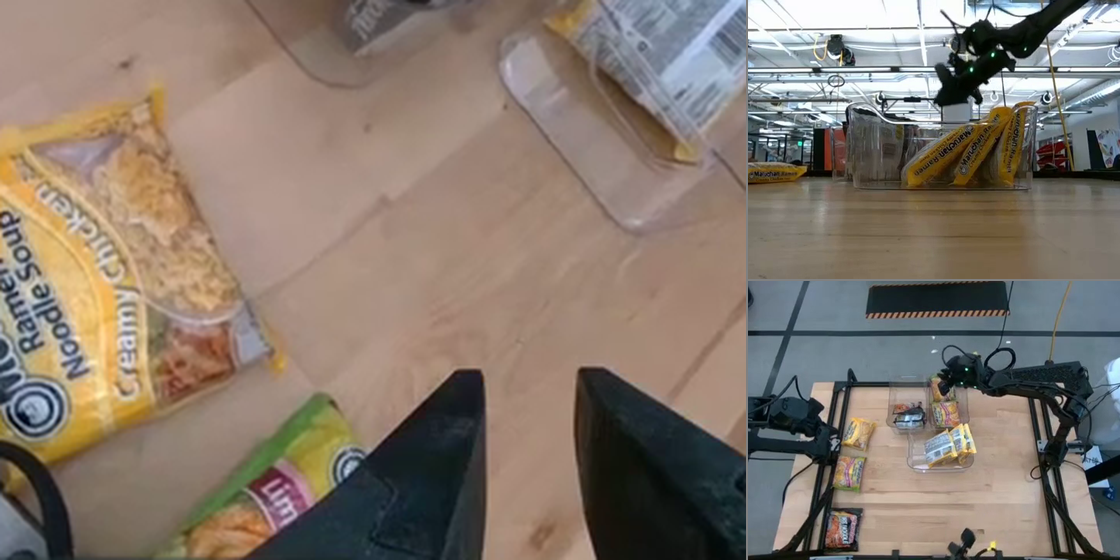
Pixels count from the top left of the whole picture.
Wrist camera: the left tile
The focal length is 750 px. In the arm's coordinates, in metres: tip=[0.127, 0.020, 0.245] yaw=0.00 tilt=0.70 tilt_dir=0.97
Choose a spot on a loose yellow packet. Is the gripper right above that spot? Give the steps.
Loose yellow packet: pixel (75, 280)
Where the gripper would land: (247, 420)
Gap right in the picture ≈ -0.073 m
Gap up in the picture ≈ 0.051 m
Picture right, in the arm's axes = (cos(yaw), sin(yaw)) = (cos(0.00), sin(0.00)) = (1.000, 0.000)
Picture up, in the arm's axes = (-sin(yaw), cos(yaw)) = (0.000, 1.000)
Move = gap right * picture right + gap up * picture up = -0.073 * (1.000, 0.000) + 0.051 * (0.000, 1.000) = (-0.073, 0.051) m
Goal = tip + move = (0.127, 0.020) + (-0.073, 0.051) = (0.054, 0.071) m
Distance to move = sqrt((-0.073)^2 + 0.051^2) = 0.089 m
Lined up (within 0.02 m)? 0.089 >= 0.02, so no
